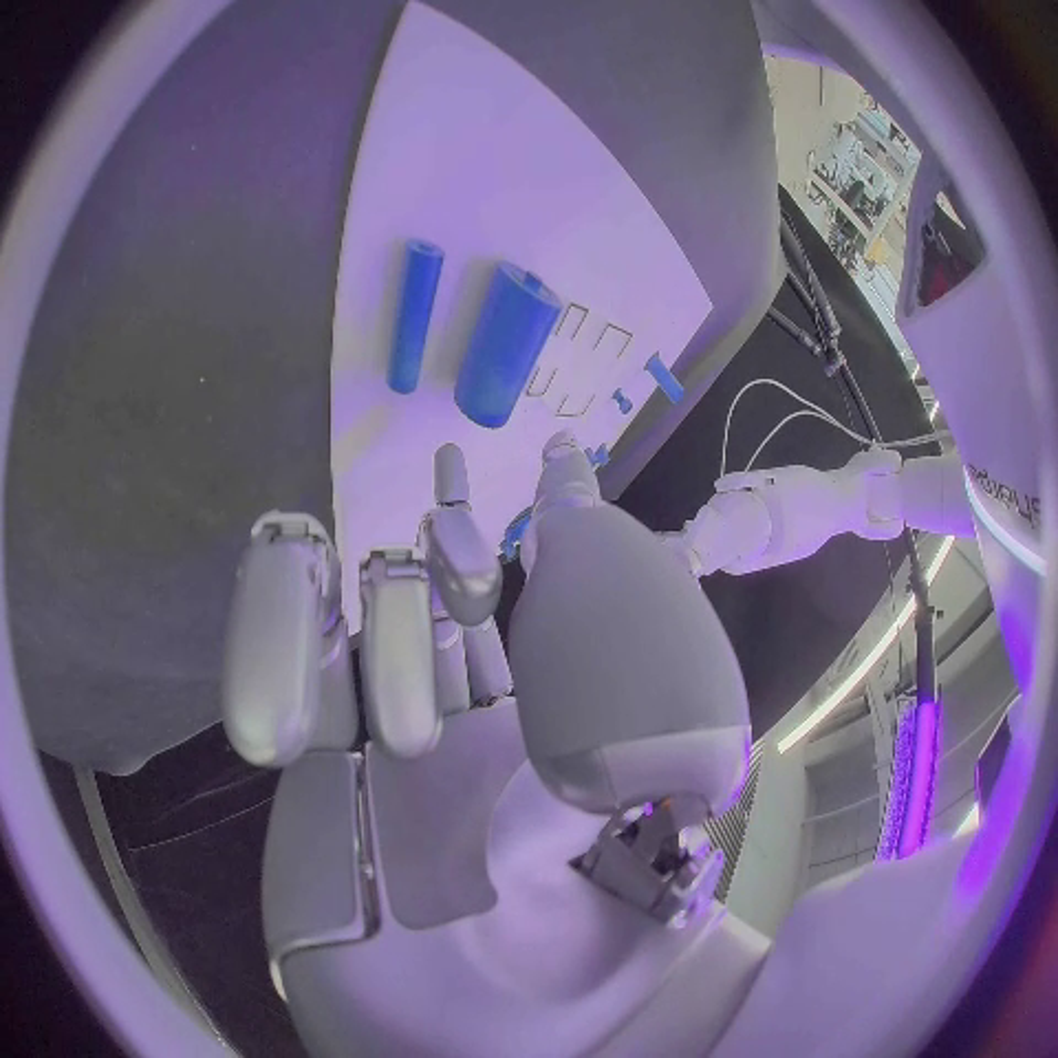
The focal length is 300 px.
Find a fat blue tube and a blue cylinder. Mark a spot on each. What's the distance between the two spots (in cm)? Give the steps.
Fat blue tube: at (519, 314), depth ≈ 11.0 cm
Blue cylinder: at (424, 263), depth ≈ 8.2 cm
Gap in the image plane ≈ 3.2 cm
Depth gap = 11.0 - 8.2 = 2.8 cm
Straight-line distance = √(gap in the image plane² + depth gap²) = √(3.2² + 2.8²) = 4.3 cm
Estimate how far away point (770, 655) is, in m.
0.665
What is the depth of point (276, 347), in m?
0.080
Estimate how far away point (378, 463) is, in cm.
15.6
